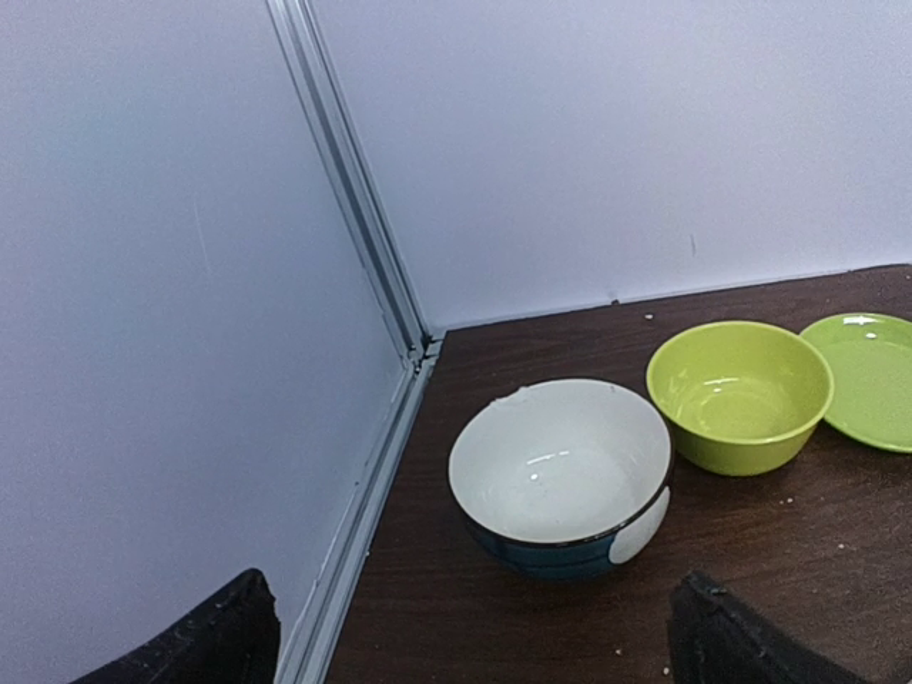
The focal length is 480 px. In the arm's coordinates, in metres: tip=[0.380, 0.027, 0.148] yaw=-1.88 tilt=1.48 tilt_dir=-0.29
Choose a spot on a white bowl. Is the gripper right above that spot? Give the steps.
White bowl: at (560, 470)
Where the gripper would land: below the image
Error right in the image: about 0.023 m
Error up in the image: about 0.146 m
Image right, in the arm's axes = (cos(yaw), sin(yaw)) = (cos(-1.88), sin(-1.88)) = (-0.304, -0.953)
Image up, in the arm's axes = (-sin(yaw), cos(yaw)) = (0.953, -0.304)
Move = error right * image right + error up * image up = 0.023 * (-0.304, -0.953) + 0.146 * (0.953, -0.304) = (0.132, -0.066) m
Goal = tip + move = (0.380, 0.027) + (0.132, -0.066) = (0.512, -0.039) m
Length of the move = sqrt(0.132^2 + (-0.066)^2) = 0.148 m
Lined up (within 0.02 m)? 0.148 >= 0.02, so no
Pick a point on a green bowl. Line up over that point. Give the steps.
Green bowl: at (738, 392)
Where the gripper would land: below the image
Error right in the image: about 0.153 m
Error up in the image: about 0.181 m
Image right, in the arm's axes = (cos(yaw), sin(yaw)) = (cos(-1.88), sin(-1.88)) = (-0.304, -0.953)
Image up, in the arm's axes = (-sin(yaw), cos(yaw)) = (0.953, -0.304)
Move = error right * image right + error up * image up = 0.153 * (-0.304, -0.953) + 0.181 * (0.953, -0.304) = (0.126, -0.201) m
Goal = tip + move = (0.380, 0.027) + (0.126, -0.201) = (0.506, -0.174) m
Length of the move = sqrt(0.126^2 + (-0.201)^2) = 0.237 m
Lined up to begin with (within 0.02 m)? 0.237 >= 0.02, so no
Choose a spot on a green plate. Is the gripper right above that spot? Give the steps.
Green plate: at (872, 378)
Where the gripper would land: below the image
Error right in the image: about 0.263 m
Error up in the image: about 0.164 m
Image right, in the arm's axes = (cos(yaw), sin(yaw)) = (cos(-1.88), sin(-1.88)) = (-0.304, -0.953)
Image up, in the arm's axes = (-sin(yaw), cos(yaw)) = (0.953, -0.304)
Move = error right * image right + error up * image up = 0.263 * (-0.304, -0.953) + 0.164 * (0.953, -0.304) = (0.076, -0.300) m
Goal = tip + move = (0.380, 0.027) + (0.076, -0.300) = (0.456, -0.273) m
Length of the move = sqrt(0.076^2 + (-0.300)^2) = 0.309 m
Lined up (within 0.02 m)? 0.309 >= 0.02, so no
